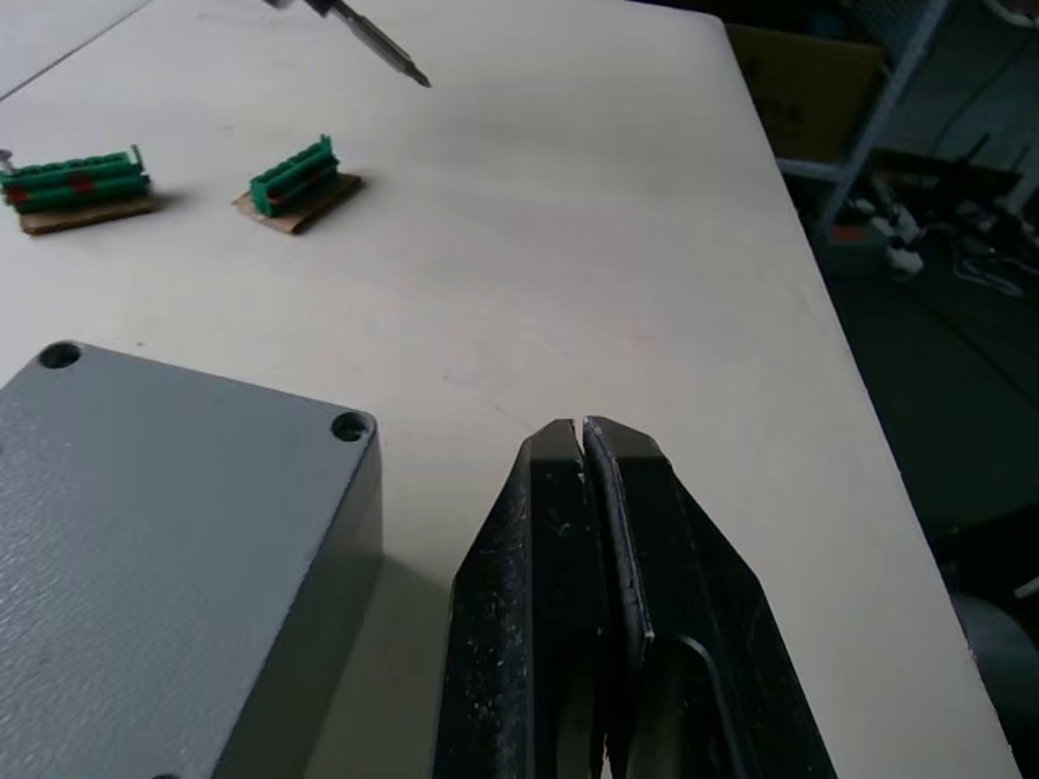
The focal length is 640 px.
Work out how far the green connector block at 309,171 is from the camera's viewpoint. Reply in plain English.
The camera is separated from the green connector block at 309,171 by 26.7 centimetres.
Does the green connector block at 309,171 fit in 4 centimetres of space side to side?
Yes
